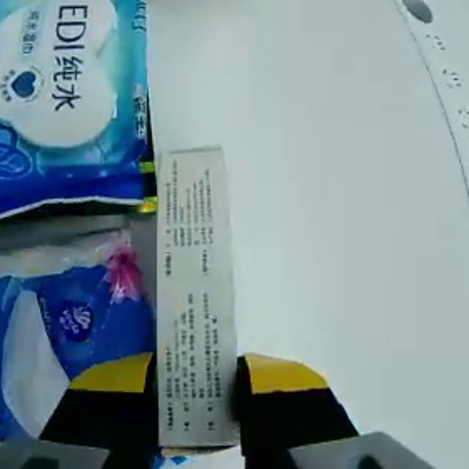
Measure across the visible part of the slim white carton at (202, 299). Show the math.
Real size ≈ 2.6 cm
Endpoints: (157, 301), (234, 299)
Apparent size = √((234 - 157)² + (301 - 299)²) = 77 px
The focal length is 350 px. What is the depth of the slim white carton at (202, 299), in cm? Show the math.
Depth = focal length · real size / apparent size = 350 · 2.6 / 77 = 11.8 cm
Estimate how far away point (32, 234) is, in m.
0.190
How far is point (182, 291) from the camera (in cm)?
11.9
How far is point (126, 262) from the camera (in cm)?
16.0
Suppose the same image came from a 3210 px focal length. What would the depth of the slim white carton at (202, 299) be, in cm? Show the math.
Depth = focal length · real size / apparent size = 3210 · 2.6 / 77 = 108.4 cm
